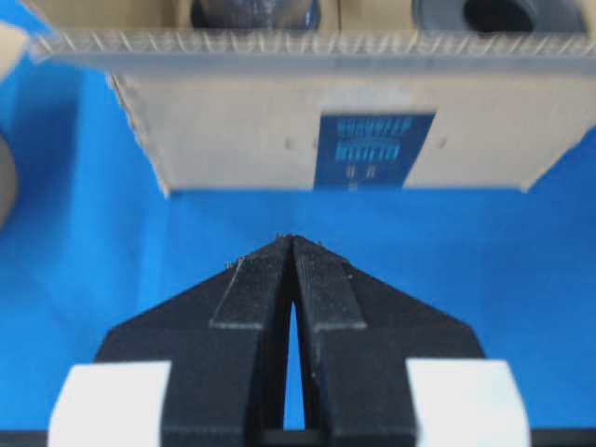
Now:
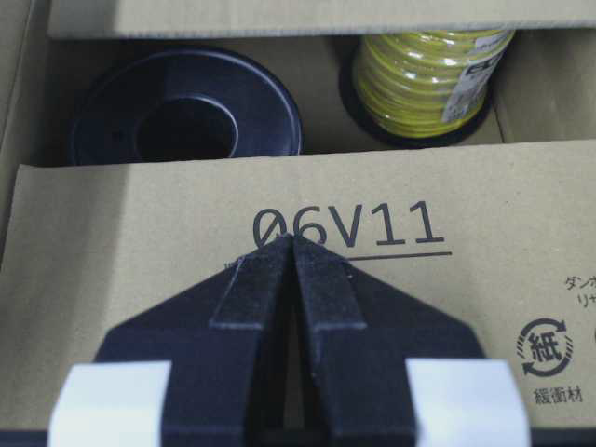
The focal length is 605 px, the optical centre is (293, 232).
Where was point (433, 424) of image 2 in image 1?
on the gripper
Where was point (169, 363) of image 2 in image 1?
on the gripper
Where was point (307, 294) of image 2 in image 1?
on the gripper
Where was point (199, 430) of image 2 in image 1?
on the gripper
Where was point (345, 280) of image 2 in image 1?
on the gripper
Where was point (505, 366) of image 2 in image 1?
on the gripper
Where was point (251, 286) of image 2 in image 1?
on the gripper
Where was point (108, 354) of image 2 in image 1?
on the gripper
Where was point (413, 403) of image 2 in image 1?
on the gripper
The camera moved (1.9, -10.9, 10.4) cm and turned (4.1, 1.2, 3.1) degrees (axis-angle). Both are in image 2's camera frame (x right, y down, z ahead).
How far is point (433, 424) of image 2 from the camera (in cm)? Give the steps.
Match in image 1: it moves with the camera, so can't triangulate
Depth by eye ≈ 7.9 cm
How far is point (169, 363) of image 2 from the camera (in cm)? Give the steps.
Match in image 1: it moves with the camera, so can't triangulate
Depth by eye ≈ 8.5 cm
